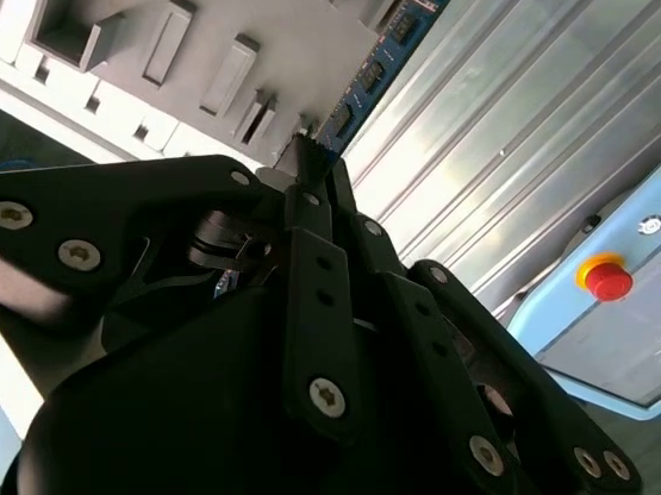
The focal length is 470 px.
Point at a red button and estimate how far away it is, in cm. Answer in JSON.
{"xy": [608, 280], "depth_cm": 34.8}
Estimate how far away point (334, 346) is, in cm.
7.7
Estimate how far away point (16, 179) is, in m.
0.08
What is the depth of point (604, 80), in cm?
33.0
